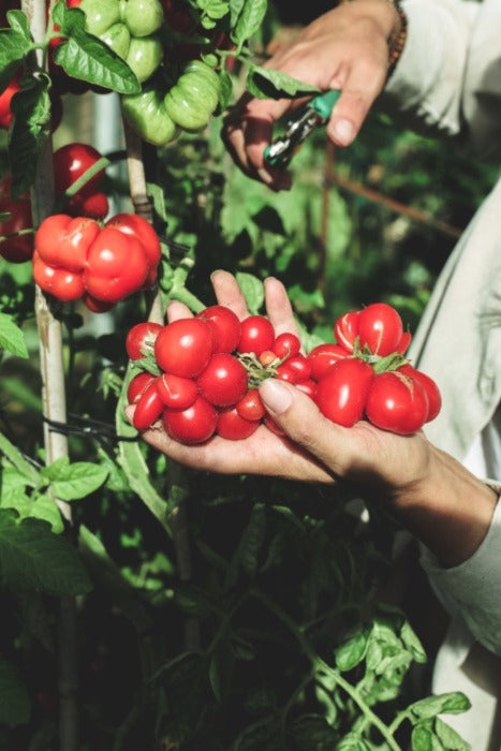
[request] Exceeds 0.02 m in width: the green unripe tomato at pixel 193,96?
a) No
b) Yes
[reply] b
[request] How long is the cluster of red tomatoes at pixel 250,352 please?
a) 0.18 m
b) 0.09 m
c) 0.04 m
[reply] a
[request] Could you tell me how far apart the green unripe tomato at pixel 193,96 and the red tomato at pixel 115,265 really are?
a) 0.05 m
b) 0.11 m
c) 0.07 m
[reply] b
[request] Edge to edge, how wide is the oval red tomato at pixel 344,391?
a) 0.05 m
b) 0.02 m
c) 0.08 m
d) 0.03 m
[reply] d
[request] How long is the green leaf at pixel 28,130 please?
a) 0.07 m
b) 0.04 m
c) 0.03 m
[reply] a
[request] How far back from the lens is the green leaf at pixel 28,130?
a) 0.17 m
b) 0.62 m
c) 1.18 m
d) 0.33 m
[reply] b
